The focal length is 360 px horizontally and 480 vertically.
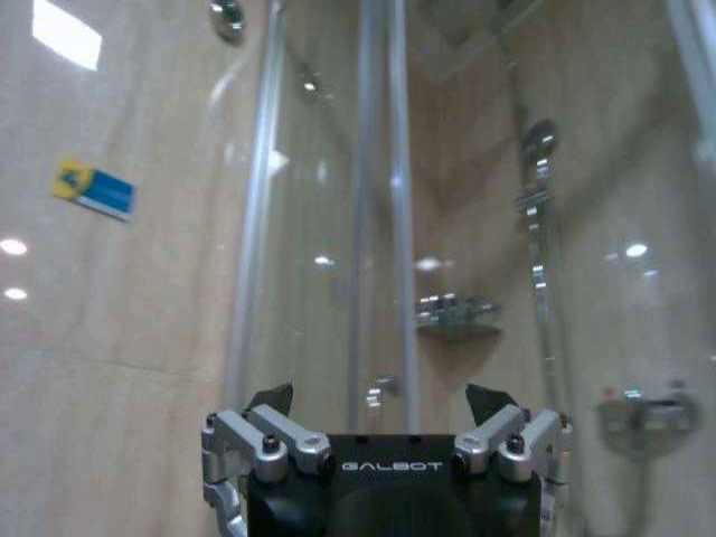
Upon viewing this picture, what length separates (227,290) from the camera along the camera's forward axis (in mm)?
848

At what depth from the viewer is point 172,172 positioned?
0.821 m

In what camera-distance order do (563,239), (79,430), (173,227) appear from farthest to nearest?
(563,239) > (173,227) > (79,430)

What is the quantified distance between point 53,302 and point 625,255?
1.355 metres

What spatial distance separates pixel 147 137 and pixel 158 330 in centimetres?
32.1

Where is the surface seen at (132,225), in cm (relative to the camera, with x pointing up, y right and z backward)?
(7.3, -47.4, -74.9)

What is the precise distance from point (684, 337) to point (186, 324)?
1.189m

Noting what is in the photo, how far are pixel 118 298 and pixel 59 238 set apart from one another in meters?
0.123

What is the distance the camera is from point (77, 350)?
0.651 meters

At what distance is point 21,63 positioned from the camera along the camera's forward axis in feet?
2.251

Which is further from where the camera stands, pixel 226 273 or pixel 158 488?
pixel 226 273

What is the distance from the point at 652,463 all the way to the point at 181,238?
1.193 m

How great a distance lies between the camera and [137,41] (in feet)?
2.709

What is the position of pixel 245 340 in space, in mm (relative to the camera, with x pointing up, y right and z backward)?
(-115, -265, -828)

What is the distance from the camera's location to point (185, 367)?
75.4 cm

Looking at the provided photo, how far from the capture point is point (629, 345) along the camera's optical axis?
98.4 cm

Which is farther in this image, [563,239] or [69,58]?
[563,239]

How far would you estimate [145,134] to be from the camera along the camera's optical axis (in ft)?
2.609

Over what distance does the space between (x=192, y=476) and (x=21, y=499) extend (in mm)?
251

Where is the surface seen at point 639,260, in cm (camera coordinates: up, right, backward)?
(2.6, 76.7, -100.9)

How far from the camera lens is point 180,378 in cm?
74.5

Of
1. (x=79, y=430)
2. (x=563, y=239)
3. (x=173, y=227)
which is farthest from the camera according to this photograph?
(x=563, y=239)
